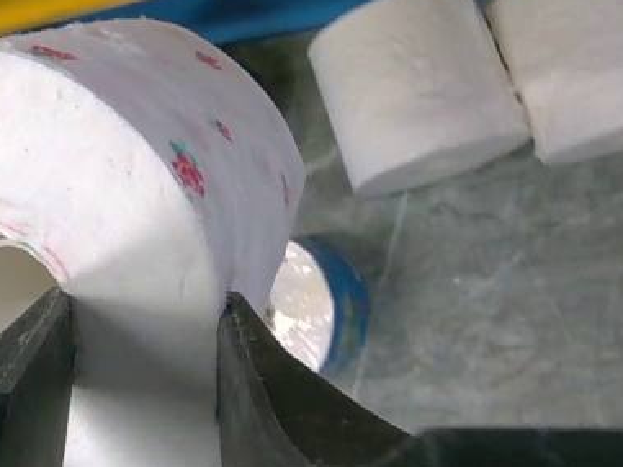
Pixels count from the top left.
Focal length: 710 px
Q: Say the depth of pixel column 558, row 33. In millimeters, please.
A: approximately 420 millimeters
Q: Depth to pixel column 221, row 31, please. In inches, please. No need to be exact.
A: approximately 23 inches
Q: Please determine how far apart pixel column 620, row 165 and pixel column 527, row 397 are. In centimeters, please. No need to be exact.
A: approximately 16 centimeters
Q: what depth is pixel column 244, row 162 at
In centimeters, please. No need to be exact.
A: approximately 17 centimeters
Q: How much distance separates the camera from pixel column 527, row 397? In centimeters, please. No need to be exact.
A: approximately 51 centimeters
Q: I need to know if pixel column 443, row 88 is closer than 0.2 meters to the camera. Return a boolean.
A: false
